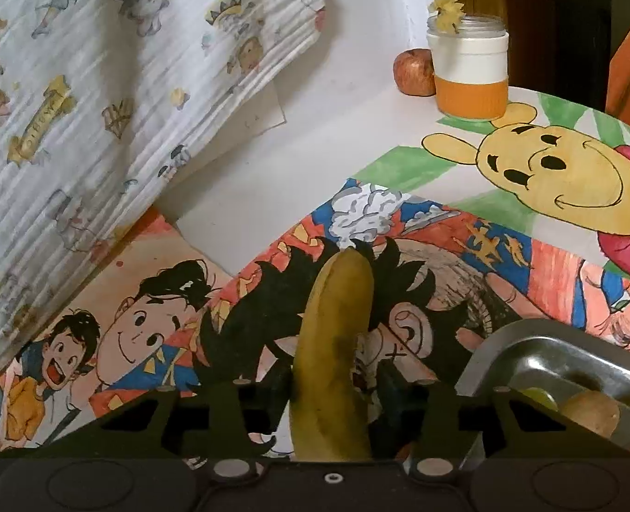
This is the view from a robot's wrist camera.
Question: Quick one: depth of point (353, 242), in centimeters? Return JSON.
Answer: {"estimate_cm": 23.3}

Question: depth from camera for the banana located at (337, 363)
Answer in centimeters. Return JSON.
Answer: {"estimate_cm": 12.8}

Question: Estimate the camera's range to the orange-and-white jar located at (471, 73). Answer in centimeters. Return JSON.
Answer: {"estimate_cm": 27.1}

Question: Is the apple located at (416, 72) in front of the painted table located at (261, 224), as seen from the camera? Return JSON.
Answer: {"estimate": false}

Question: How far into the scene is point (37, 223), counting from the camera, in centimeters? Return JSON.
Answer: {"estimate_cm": 21.0}

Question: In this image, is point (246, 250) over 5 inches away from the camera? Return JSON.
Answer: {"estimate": true}

